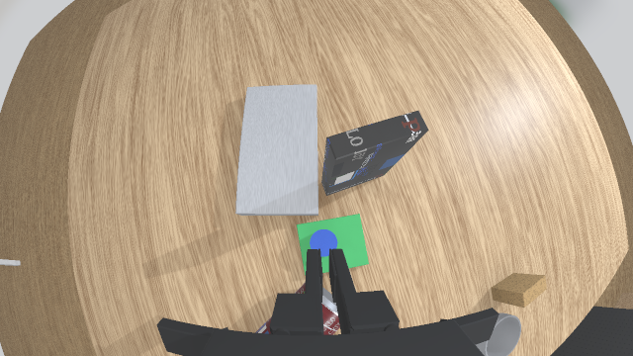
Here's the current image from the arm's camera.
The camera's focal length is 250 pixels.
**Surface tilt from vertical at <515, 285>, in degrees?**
about 0 deg

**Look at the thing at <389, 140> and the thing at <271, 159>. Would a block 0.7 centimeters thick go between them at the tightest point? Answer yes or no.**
no

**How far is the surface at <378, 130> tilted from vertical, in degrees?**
about 90 deg

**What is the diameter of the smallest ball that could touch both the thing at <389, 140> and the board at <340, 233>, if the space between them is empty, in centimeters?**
about 2.5 centimeters

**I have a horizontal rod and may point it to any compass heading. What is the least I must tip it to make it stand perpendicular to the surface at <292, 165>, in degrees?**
about 90 deg

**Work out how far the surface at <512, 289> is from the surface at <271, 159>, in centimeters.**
about 30.5 centimeters

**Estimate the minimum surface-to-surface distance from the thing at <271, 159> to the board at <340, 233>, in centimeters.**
about 0.6 centimeters

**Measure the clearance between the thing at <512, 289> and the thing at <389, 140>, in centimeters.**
about 19.9 centimeters

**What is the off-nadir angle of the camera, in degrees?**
about 14 deg

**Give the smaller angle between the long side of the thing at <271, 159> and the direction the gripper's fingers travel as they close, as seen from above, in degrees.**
about 90 deg

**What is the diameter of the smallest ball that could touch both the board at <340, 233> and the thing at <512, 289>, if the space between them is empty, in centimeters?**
about 16.8 centimeters

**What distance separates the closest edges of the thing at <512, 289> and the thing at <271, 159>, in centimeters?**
about 23.3 centimeters

